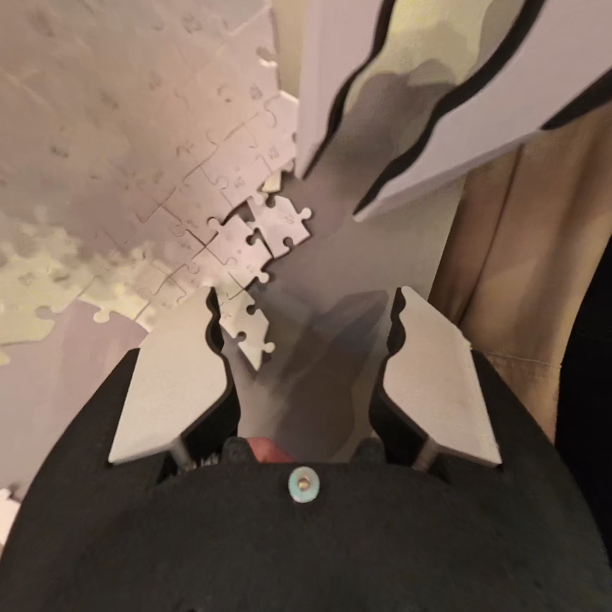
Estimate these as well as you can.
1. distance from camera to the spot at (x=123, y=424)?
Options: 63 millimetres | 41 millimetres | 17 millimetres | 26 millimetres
63 millimetres
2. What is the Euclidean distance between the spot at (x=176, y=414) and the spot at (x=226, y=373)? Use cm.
1.6 centimetres
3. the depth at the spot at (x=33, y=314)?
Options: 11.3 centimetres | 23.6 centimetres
11.3 centimetres
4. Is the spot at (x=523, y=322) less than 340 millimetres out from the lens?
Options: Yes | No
Yes
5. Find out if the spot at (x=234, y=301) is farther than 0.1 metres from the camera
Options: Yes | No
Yes
